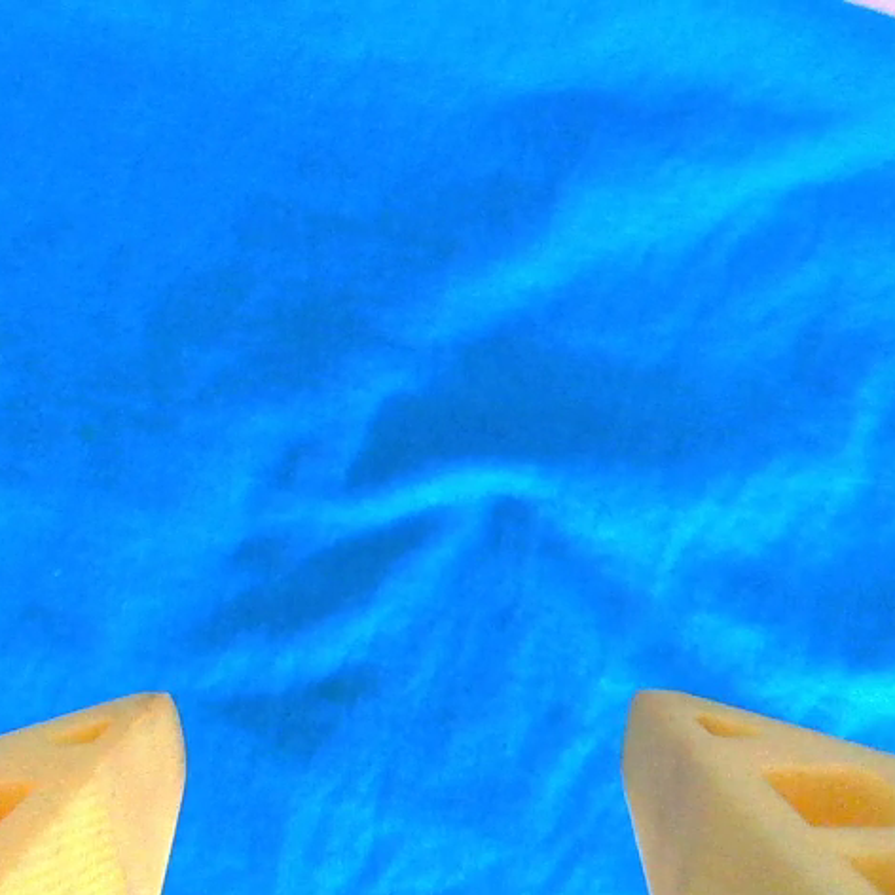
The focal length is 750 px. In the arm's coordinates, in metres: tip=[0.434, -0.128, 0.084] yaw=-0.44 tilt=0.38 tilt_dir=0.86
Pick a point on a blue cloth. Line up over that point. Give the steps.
Blue cloth: at (399, 383)
Where the gripper would land: (369, 599)
Offset right in the picture ≈ 0.007 m
Offset up in the picture ≈ 0.044 m
Picture right, in the arm's axes = (cos(yaw), sin(yaw)) = (cos(-0.44), sin(-0.44)) = (0.905, -0.426)
Picture up, in the arm's axes = (-sin(yaw), cos(yaw)) = (0.426, 0.905)
Move = offset right × picture right + offset up × picture up = 0.007 × (0.905, -0.426) + 0.044 × (0.426, 0.905) = (0.025, 0.037) m
New position = tip + move = (0.434, -0.128) + (0.025, 0.037) = (0.459, -0.091) m
Distance to move = √(0.025² + 0.037²) = 0.045 m
Lined up to begin with (within 0.02 m)? 0.045 ≥ 0.02, so no
